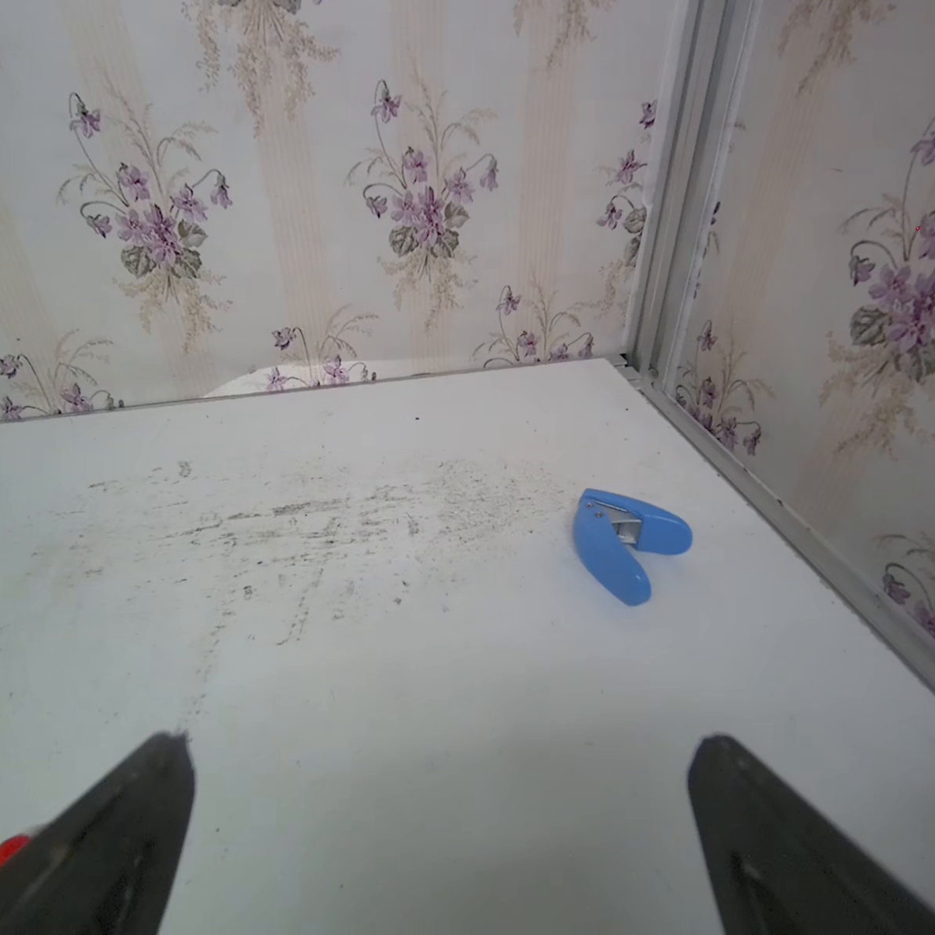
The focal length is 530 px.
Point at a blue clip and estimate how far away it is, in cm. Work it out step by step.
Location: (615, 520)
Endpoints: (593, 575), (649, 504)
Size in the image = sqrt((649 - 593)**2 + (575 - 504)**2) = 90 px
True size ~ 4.8 cm
Distance from the camera = focal length * true size / size in the image = 530 * 4.8 / 90 = 28.3 cm
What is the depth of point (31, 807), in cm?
19.5
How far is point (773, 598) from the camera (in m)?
0.265
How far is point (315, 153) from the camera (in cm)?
40.7
